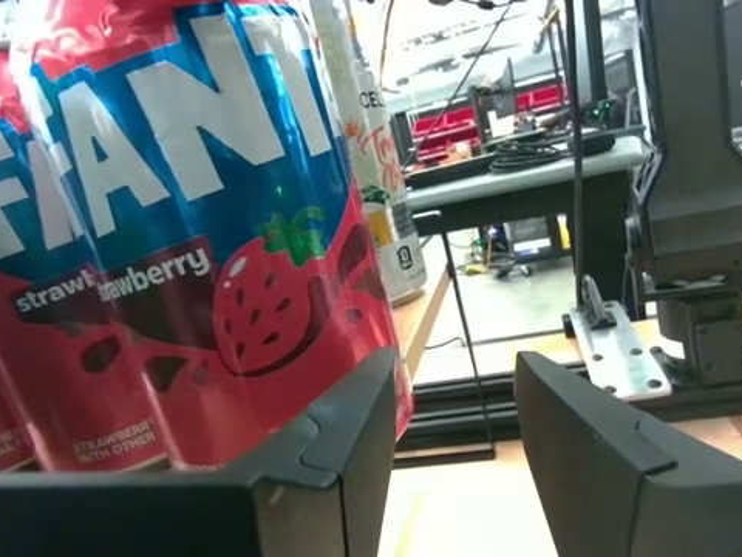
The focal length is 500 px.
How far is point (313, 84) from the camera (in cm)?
12.4
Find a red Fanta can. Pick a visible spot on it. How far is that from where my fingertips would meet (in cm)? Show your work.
Where the fingertips would meet: pixel (457, 370), depth ≈ 11.0 cm
Red Fanta can: pixel (175, 99), depth ≈ 10.7 cm
Ahead = object depth - fingertip depth = 10.7 - 11.0 = -0.3 cm
Right of the fingertips ≈ -6.1 cm
Down from the fingertips ≈ -5.8 cm
Straight-line distance = √(ahead² + right² + down²) = √((-0.3)² + (-6.1)² + (-5.8)²) = 8.4 cm
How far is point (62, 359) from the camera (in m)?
0.132
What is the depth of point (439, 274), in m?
0.268
